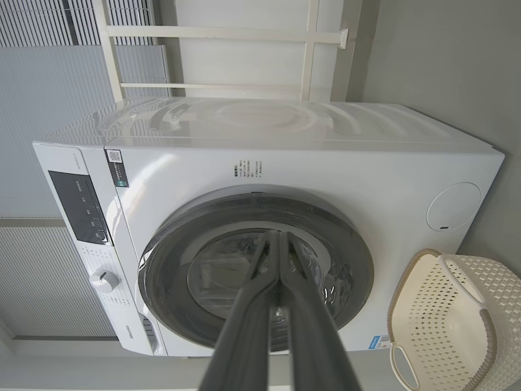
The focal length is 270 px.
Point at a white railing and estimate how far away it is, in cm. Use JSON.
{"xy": [308, 36], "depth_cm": 103.8}
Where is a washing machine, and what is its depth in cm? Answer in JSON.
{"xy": [180, 174], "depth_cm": 43.4}
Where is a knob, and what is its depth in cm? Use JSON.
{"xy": [103, 280], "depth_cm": 51.6}
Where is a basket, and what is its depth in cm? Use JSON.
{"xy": [472, 327], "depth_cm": 54.3}
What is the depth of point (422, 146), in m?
0.458
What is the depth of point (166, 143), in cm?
42.8
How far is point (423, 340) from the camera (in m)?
0.587
